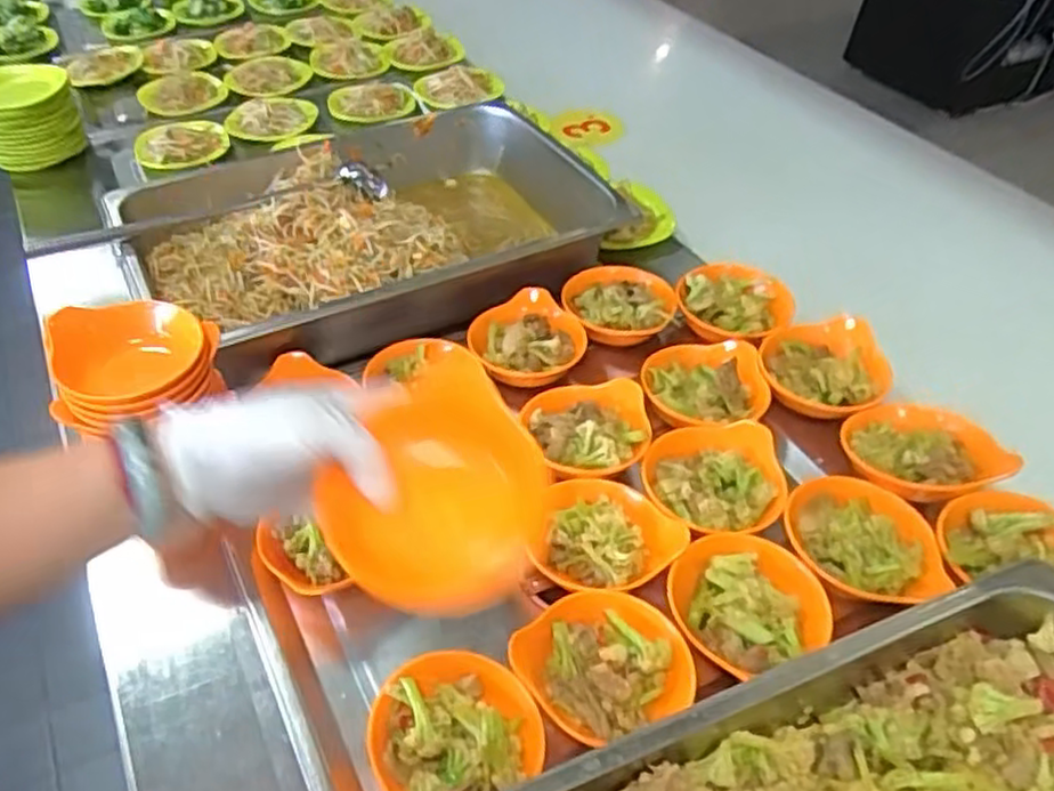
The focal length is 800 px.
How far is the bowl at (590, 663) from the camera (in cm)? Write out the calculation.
Edge pixels: (563, 596), (655, 722)
True span: about 11.5 cm
Apparent span = sqrt((655 - 563)^2 + (722 - 596)^2) = 156 px
Distance from the camera = focal length * true span / apparent span = 800 * 11.5 / 156 = 59.0 cm
